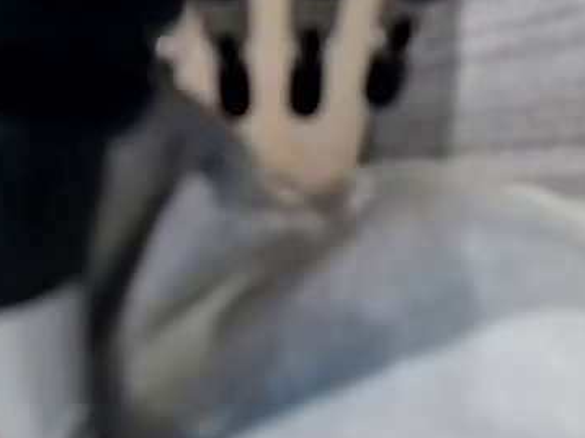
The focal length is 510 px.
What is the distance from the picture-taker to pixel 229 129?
0.25 metres

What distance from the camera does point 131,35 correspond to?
89 millimetres

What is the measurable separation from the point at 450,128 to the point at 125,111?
379mm

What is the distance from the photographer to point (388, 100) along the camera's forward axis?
0.445 feet

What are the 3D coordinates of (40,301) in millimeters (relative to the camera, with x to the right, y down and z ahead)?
(-57, 18, 116)

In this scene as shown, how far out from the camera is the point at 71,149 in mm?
95

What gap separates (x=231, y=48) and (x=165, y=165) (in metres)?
0.09

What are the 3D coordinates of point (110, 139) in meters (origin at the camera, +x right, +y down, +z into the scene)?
(-0.037, -0.016, 0.102)

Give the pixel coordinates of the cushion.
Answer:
[517,397]

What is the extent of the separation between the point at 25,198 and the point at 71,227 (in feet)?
0.05

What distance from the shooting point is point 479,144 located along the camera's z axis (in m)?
0.42

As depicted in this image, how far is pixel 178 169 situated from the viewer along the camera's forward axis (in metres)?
0.21

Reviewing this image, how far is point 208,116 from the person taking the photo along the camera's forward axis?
23.2 centimetres

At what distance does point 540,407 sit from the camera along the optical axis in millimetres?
154
